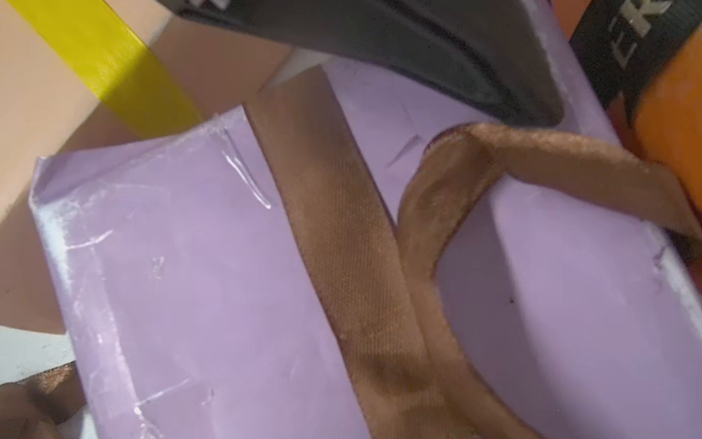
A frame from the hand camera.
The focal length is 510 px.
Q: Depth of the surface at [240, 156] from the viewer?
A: Depth: 0.120 metres.
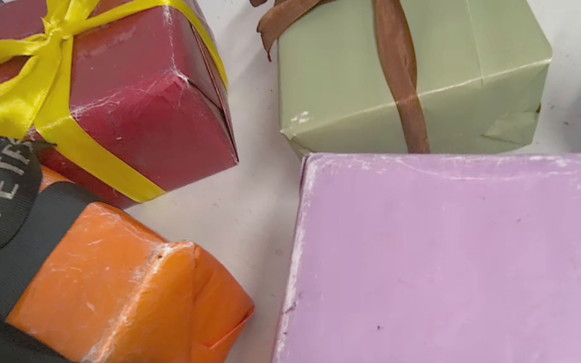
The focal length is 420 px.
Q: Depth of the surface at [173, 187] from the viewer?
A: Depth: 0.288 metres.
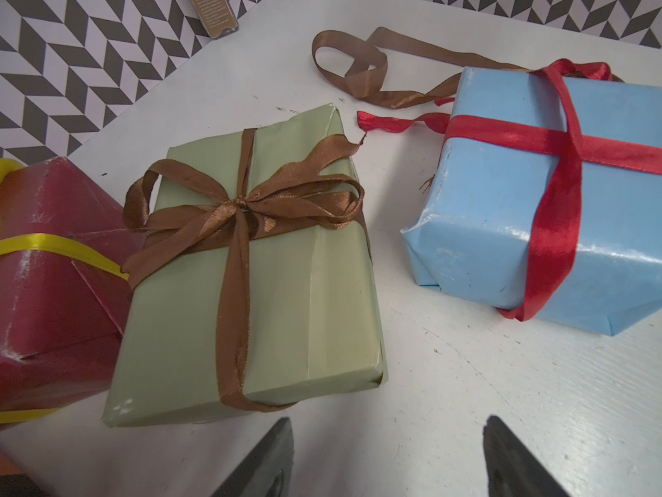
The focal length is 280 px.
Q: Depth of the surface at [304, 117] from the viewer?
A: Depth: 0.203 metres.
